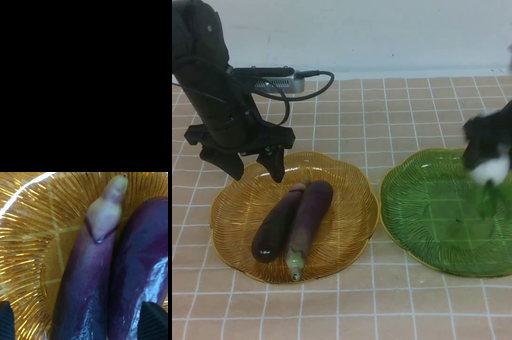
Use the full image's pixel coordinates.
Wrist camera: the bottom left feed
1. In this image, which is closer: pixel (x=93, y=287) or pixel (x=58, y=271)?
pixel (x=93, y=287)
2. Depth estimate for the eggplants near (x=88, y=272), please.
0.170 m
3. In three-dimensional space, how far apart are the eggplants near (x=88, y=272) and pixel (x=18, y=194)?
0.070 m
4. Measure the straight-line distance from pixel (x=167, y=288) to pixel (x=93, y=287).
0.049 m
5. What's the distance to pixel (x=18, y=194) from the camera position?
0.171 m
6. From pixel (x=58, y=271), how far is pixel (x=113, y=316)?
0.053 m
